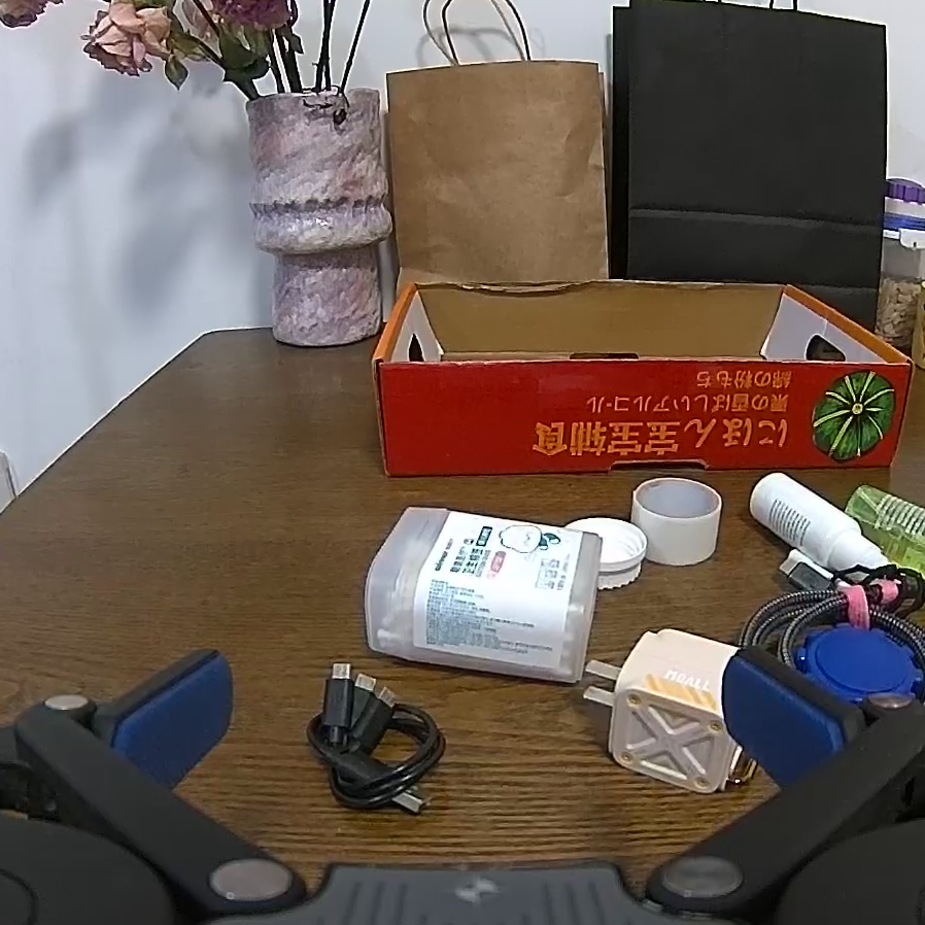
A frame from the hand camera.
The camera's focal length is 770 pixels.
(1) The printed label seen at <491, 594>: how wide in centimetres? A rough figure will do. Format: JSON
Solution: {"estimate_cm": 5}
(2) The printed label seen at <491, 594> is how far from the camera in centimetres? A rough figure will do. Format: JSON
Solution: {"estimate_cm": 27}
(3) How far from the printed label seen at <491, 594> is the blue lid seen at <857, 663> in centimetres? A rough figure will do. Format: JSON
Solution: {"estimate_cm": 14}
